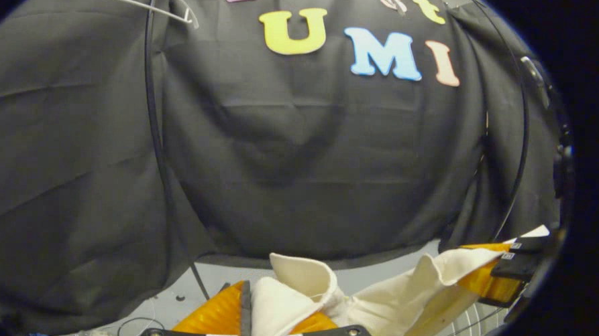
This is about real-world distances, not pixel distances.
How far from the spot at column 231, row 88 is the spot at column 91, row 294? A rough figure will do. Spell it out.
one thousand one hundred forty-eight millimetres
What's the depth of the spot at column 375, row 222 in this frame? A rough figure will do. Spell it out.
nine hundred ninety-one millimetres
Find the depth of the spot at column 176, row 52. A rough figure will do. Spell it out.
seven hundred forty-seven millimetres
